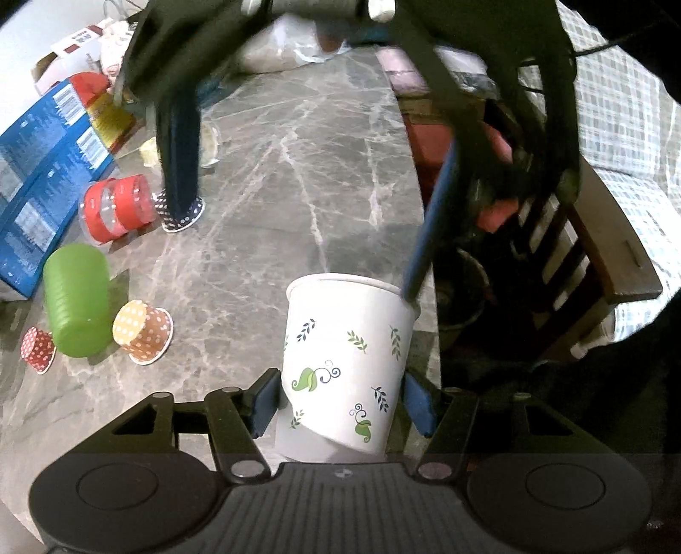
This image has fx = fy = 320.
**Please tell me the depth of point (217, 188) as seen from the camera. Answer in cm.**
29.5 cm

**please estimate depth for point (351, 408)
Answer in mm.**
117 mm

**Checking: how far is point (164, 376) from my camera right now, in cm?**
19.9 cm

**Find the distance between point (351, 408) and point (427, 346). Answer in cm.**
8.4 cm

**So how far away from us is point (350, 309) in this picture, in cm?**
12.2 cm

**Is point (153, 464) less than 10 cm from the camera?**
Yep

